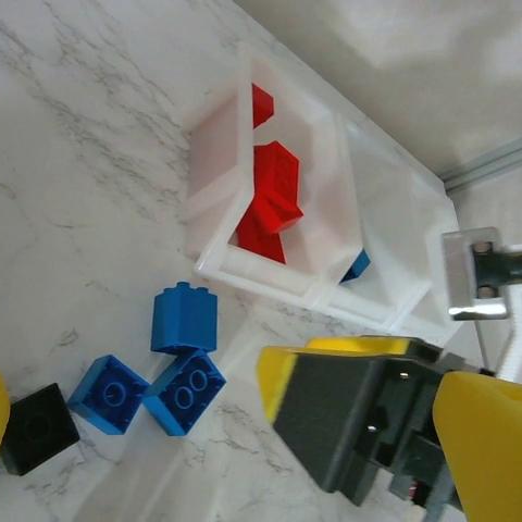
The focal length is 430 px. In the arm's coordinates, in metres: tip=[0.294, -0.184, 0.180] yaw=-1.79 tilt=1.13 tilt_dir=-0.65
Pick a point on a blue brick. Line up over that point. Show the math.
Blue brick: at (107, 397)
Spot straight below the gripper: (12, 423)
Offset right in the picture: about 0.047 m
Offset up in the picture: about 0.017 m
Picture right, in the arm's axes = (cos(yaw), sin(yaw)) = (cos(-1.79), sin(-1.79)) = (-0.217, -0.976)
Picture up, in the arm's axes = (-sin(yaw), cos(yaw)) = (0.976, -0.217)
Move = offset right * picture right + offset up * picture up = 0.047 * (-0.217, -0.976) + 0.017 * (0.976, -0.217) = (0.006, -0.050) m
Target = tip + move = (0.294, -0.184) + (0.006, -0.050) = (0.300, -0.234) m
Length of the move = sqrt(0.006^2 + (-0.050)^2) = 0.050 m
Lined up already (within 0.02 m)? 0.050 >= 0.02, so no
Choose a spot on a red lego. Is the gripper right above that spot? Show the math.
Red lego: at (262, 100)
Spot straight below the gripper: (12, 423)
Offset right in the picture: about 0.126 m
Offset up in the picture: about 0.249 m
Picture right, in the arm's axes = (cos(yaw), sin(yaw)) = (cos(-1.79), sin(-1.79)) = (-0.217, -0.976)
Picture up, in the arm's axes = (-sin(yaw), cos(yaw)) = (0.976, -0.217)
Move = offset right * picture right + offset up * picture up = 0.126 * (-0.217, -0.976) + 0.249 * (0.976, -0.217) = (0.216, -0.177) m
Target = tip + move = (0.294, -0.184) + (0.216, -0.177) = (0.510, -0.361) m
Length of the move = sqrt(0.216^2 + (-0.177)^2) = 0.279 m
Lined up (within 0.02 m)? 0.279 >= 0.02, so no
